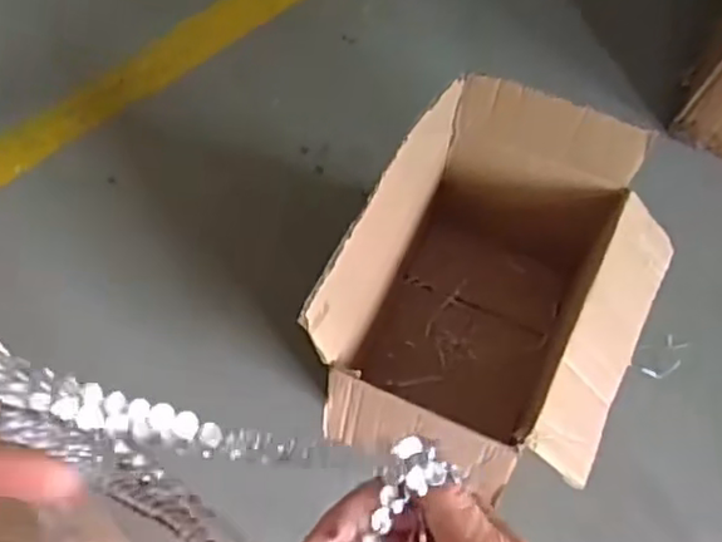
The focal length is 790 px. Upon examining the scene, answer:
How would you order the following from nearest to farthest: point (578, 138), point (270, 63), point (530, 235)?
point (578, 138) < point (530, 235) < point (270, 63)

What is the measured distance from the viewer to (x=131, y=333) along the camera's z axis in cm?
141.2

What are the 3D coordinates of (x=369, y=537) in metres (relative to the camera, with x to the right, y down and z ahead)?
(0.003, 0.105, 0.311)

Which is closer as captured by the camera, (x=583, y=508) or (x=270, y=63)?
(x=583, y=508)

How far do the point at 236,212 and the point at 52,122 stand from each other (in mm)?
401

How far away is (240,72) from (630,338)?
82.9 centimetres

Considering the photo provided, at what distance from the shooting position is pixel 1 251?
1389 mm

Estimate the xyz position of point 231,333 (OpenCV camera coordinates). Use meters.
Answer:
(-0.229, 0.110, 1.396)

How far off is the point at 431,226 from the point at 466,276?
10.5cm

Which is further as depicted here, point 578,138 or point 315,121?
point 315,121

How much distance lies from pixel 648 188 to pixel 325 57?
72.0cm

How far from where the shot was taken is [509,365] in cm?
132.9

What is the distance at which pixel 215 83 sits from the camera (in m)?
1.448

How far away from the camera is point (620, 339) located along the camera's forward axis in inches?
43.74

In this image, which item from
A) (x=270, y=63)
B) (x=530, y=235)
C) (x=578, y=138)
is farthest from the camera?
(x=270, y=63)

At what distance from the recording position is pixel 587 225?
1266 millimetres

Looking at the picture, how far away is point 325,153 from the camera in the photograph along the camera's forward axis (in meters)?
1.537

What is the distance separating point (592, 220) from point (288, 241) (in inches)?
19.95

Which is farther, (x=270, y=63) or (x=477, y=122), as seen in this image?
(x=270, y=63)

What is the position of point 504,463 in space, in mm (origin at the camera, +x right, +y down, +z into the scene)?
(183, 246, 1012)

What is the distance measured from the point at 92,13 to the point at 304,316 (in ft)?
3.955

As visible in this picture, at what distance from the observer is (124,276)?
4.662 ft

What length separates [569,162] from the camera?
114.4 cm
